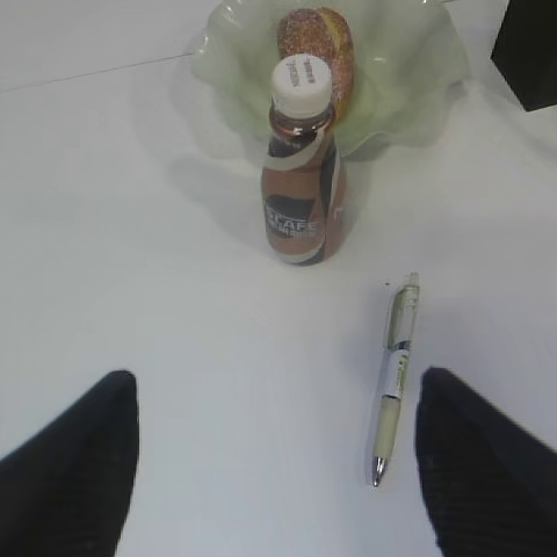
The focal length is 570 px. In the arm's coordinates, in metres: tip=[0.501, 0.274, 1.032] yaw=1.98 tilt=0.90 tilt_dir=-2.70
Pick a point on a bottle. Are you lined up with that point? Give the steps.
Bottle: pixel (303, 180)
Where the gripper would land, going straight down: (285, 529)
Offset right in the picture ≈ 0.014 m
Offset up in the picture ≈ 0.179 m
Picture right, in the arm's axes = (cos(yaw), sin(yaw)) = (cos(1.98), sin(1.98)) = (-0.398, 0.917)
Picture up, in the arm's axes = (-sin(yaw), cos(yaw)) = (-0.917, -0.398)
Move = offset right × picture right + offset up × picture up = 0.014 × (-0.398, 0.917) + 0.179 × (-0.917, -0.398) = (-0.170, -0.058) m
Target = tip + move = (0.501, 0.274) + (-0.170, -0.058) = (0.331, 0.216) m
Distance to move = √((-0.170)² + (-0.058)²) = 0.180 m
Lined up (within 0.02 m)? 0.180 ≥ 0.02, so no
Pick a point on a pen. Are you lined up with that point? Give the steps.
Pen: pixel (400, 318)
Where the gripper would land, going straight down: (285, 529)
Offset right in the picture ≈ 0.080 m
Offset up in the picture ≈ 0.130 m
Picture right, in the arm's axes = (cos(yaw), sin(yaw)) = (cos(1.98), sin(1.98)) = (-0.398, 0.917)
Picture up, in the arm's axes = (-sin(yaw), cos(yaw)) = (-0.917, -0.398)
Move = offset right × picture right + offset up × picture up = 0.080 × (-0.398, 0.917) + 0.130 × (-0.917, -0.398) = (-0.151, 0.022) m
Target = tip + move = (0.501, 0.274) + (-0.151, 0.022) = (0.350, 0.296) m
Distance to move = √((-0.151)² + 0.022²) = 0.153 m
Lined up (within 0.02 m)? 0.153 ≥ 0.02, so no
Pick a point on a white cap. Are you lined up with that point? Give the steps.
White cap: pixel (301, 80)
Where the gripper would land, going straight down: (285, 529)
Offset right in the picture ≈ 0.011 m
Offset up in the picture ≈ 0.196 m
Picture right, in the arm's axes = (cos(yaw), sin(yaw)) = (cos(1.98), sin(1.98)) = (-0.398, 0.917)
Picture up, in the arm's axes = (-sin(yaw), cos(yaw)) = (-0.917, -0.398)
Move = offset right × picture right + offset up × picture up = 0.011 × (-0.398, 0.917) + 0.196 × (-0.917, -0.398) = (-0.184, -0.068) m
Target = tip + move = (0.501, 0.274) + (-0.184, -0.068) = (0.317, 0.206) m
Distance to move = √((-0.184)² + (-0.068)²) = 0.196 m
Lined up (within 0.02 m)? 0.196 ≥ 0.02, so no
